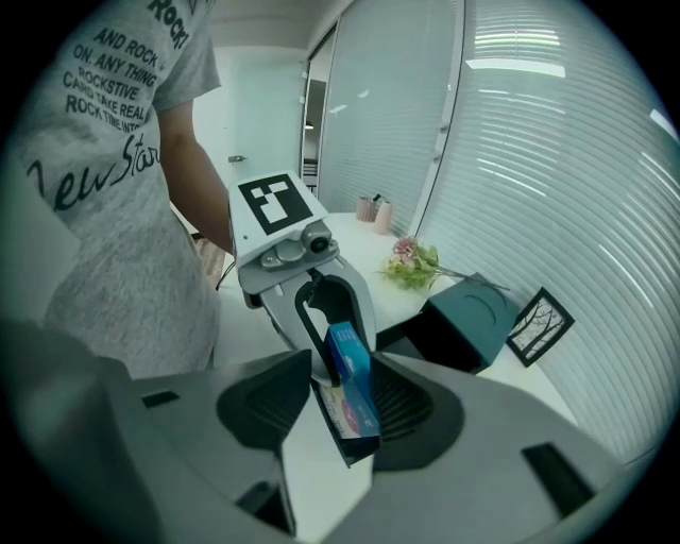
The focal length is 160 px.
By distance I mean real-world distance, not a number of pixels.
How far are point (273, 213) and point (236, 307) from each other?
245 mm

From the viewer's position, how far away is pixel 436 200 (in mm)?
467

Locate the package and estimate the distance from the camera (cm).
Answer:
(347, 381), 11.1 cm

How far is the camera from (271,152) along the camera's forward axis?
63.84 inches

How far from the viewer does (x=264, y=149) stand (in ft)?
5.090

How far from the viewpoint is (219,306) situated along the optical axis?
0.871ft

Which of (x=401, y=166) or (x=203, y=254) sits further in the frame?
(x=203, y=254)

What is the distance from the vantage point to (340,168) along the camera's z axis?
3.128 feet

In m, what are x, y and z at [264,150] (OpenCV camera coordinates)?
(-0.955, -1.488, 1.559)

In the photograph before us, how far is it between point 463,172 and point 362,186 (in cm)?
53.5

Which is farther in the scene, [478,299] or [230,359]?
[478,299]

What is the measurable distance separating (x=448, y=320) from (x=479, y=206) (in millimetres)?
351

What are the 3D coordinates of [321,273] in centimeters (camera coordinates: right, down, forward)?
(-2.1, 0.2, 16.0)

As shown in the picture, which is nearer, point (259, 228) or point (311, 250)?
point (259, 228)

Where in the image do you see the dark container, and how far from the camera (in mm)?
(473, 317), 241 mm

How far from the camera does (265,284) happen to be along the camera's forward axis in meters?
0.131

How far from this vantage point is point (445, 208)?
1.463 ft

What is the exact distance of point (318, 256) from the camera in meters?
0.158

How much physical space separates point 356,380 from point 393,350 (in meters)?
0.199
